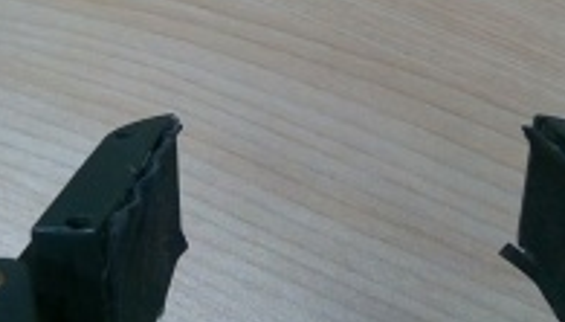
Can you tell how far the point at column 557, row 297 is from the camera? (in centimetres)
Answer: It's about 9.1 centimetres away.
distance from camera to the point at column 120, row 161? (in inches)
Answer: Its depth is about 3.4 inches.
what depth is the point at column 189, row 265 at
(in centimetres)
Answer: That's 15.3 centimetres.
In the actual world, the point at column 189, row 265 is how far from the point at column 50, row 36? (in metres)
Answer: Looks like 0.088 metres.
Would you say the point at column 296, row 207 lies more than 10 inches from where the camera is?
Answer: no
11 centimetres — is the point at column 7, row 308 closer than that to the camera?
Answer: yes
